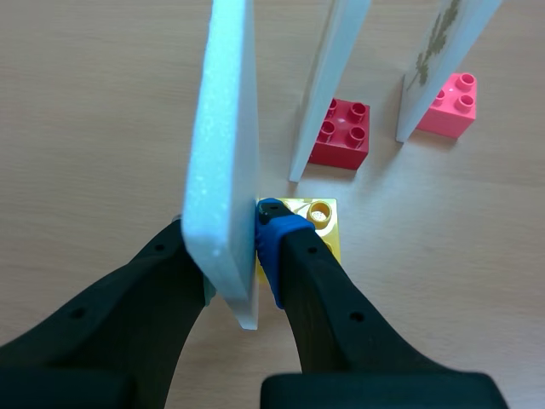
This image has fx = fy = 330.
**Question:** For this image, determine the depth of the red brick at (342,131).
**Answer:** 182mm from the camera.

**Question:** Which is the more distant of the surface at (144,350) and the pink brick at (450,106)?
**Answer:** The pink brick at (450,106).

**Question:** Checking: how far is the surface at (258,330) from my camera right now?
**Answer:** Close to 164mm.

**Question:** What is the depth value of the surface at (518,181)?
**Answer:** 202mm, roughly.

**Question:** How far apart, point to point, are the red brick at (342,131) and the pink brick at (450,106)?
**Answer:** Estimated: 68mm.

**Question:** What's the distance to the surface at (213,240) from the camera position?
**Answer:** About 59mm.

